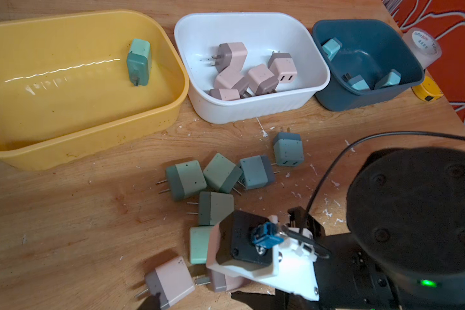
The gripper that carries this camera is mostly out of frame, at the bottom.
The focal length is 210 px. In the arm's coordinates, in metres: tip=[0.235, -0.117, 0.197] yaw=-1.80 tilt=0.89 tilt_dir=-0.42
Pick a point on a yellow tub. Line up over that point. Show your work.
Yellow tub: at (61, 154)
Where the gripper would land: (188, 290)
Gap right in the picture ≈ -0.153 m
Gap up in the picture ≈ 0.134 m
Picture right, in the arm's axes = (cos(yaw), sin(yaw)) = (cos(-1.80), sin(-1.80)) = (-0.227, -0.974)
Picture up, in the arm's axes = (-sin(yaw), cos(yaw)) = (0.974, -0.227)
Move = gap right · picture right + gap up · picture up = -0.153 · (-0.227, -0.974) + 0.134 · (0.974, -0.227) = (0.165, 0.119) m
New position = tip + move = (0.235, -0.117) + (0.165, 0.119) = (0.400, 0.002) m
Distance to move = √(0.165² + 0.119²) = 0.203 m
Lined up before moving (within 0.02 m)? 0.203 ≥ 0.02, so no
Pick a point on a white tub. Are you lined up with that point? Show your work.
White tub: at (254, 110)
Where the gripper would land: (188, 290)
Gap right in the picture ≈ 0.088 m
Gap up in the picture ≈ 0.239 m
Picture right, in the arm's axes = (cos(yaw), sin(yaw)) = (cos(-1.80), sin(-1.80)) = (-0.227, -0.974)
Picture up, in the arm's axes = (-sin(yaw), cos(yaw)) = (0.974, -0.227)
Move = gap right · picture right + gap up · picture up = 0.088 · (-0.227, -0.974) + 0.239 · (0.974, -0.227) = (0.213, -0.140) m
New position = tip + move = (0.235, -0.117) + (0.213, -0.140) = (0.448, -0.257) m
Distance to move = √(0.213² + (-0.140)²) = 0.255 m
Lined up (within 0.02 m)? 0.255 ≥ 0.02, so no
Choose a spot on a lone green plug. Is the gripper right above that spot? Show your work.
Lone green plug: at (139, 62)
Where the gripper would land: (188, 290)
Gap right in the picture ≈ -0.088 m
Gap up in the picture ≈ 0.274 m
Picture right, in the arm's axes = (cos(yaw), sin(yaw)) = (cos(-1.80), sin(-1.80)) = (-0.227, -0.974)
Picture up, in the arm's axes = (-sin(yaw), cos(yaw)) = (0.974, -0.227)
Move = gap right · picture right + gap up · picture up = -0.088 · (-0.227, -0.974) + 0.274 · (0.974, -0.227) = (0.287, 0.024) m
New position = tip + move = (0.235, -0.117) + (0.287, 0.024) = (0.522, -0.093) m
Distance to move = √(0.287² + 0.024²) = 0.288 m
Lined up (within 0.02 m)? 0.288 ≥ 0.02, so no
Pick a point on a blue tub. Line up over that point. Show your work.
Blue tub: at (353, 101)
Where the gripper would land: (188, 290)
Gap right in the picture ≈ 0.272 m
Gap up in the picture ≈ 0.283 m
Picture right, in the arm's axes = (cos(yaw), sin(yaw)) = (cos(-1.80), sin(-1.80)) = (-0.227, -0.974)
Picture up, in the arm's axes = (-sin(yaw), cos(yaw)) = (0.974, -0.227)
Move = gap right · picture right + gap up · picture up = 0.272 · (-0.227, -0.974) + 0.283 · (0.974, -0.227) = (0.214, -0.329) m
New position = tip + move = (0.235, -0.117) + (0.214, -0.329) = (0.449, -0.446) m
Distance to move = √(0.214² + (-0.329)²) = 0.392 m
Lined up before moving (within 0.02 m)? 0.392 ≥ 0.02, so no
